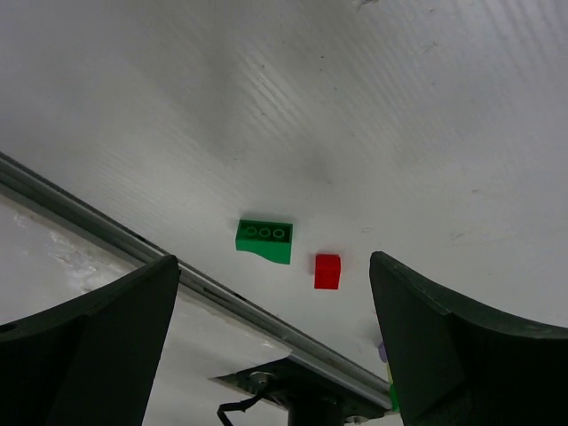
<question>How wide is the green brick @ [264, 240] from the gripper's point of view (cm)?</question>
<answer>Looks like 2 cm.</answer>
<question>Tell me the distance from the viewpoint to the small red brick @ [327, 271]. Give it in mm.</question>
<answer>The camera is 220 mm from the small red brick @ [327, 271].</answer>
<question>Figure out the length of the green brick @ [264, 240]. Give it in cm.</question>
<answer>I make the green brick @ [264, 240] about 3 cm.</answer>
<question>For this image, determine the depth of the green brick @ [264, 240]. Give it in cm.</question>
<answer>Around 20 cm.</answer>
